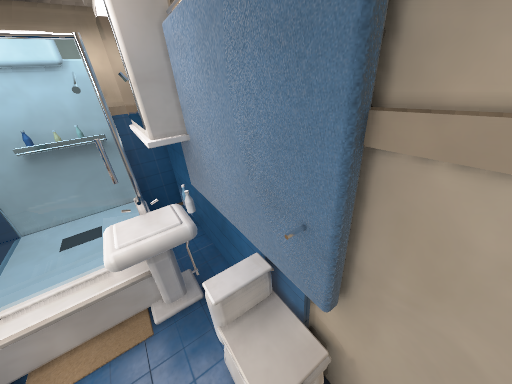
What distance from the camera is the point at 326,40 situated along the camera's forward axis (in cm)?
52.8

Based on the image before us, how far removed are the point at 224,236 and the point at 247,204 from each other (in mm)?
1035

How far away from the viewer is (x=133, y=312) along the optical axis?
6.147 ft

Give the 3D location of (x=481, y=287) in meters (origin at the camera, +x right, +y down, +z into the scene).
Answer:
(0.582, 0.246, 0.535)

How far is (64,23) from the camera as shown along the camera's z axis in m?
2.241

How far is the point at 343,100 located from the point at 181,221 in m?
1.459

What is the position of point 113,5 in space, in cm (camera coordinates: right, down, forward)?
(-89.0, -116.5, 129.6)

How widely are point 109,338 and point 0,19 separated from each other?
3.165 m

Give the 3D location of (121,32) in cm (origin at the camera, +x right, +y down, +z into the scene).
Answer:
(-88.1, -104.5, 135.9)

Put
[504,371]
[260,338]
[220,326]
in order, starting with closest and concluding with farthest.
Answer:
[504,371]
[260,338]
[220,326]

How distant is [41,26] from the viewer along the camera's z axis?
2161mm

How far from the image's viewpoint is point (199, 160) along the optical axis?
5.813ft

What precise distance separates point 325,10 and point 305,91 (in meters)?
0.187

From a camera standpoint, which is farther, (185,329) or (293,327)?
(185,329)

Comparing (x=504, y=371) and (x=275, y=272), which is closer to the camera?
(x=504, y=371)

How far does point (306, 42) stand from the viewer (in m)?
0.577

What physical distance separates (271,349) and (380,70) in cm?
134.7

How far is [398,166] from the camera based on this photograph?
1.987 feet

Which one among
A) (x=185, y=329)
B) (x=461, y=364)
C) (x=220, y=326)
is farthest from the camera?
(x=185, y=329)

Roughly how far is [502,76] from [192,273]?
2.445 m

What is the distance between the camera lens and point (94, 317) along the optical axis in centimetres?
168.7

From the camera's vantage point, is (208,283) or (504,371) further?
(208,283)

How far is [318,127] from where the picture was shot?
2.088 ft
